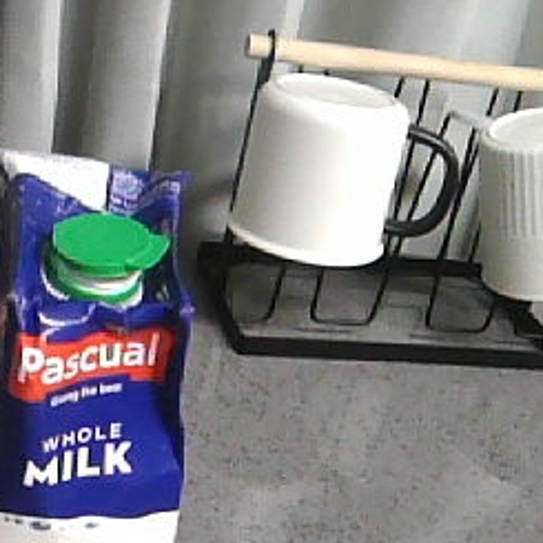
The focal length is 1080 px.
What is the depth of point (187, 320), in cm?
32.4
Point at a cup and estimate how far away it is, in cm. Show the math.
Position in the image: (326, 136)
Edge pixels: (329, 264), (369, 87)
Span in the image = √((369 − 329)² + (264 − 87)²) = 181 px
True span ≈ 10.4 cm
Depth = focal length × true span / span in the image = 1080 × 10.4 / 181 = 62.1 cm
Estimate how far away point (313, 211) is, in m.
0.606
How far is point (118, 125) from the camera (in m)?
0.783
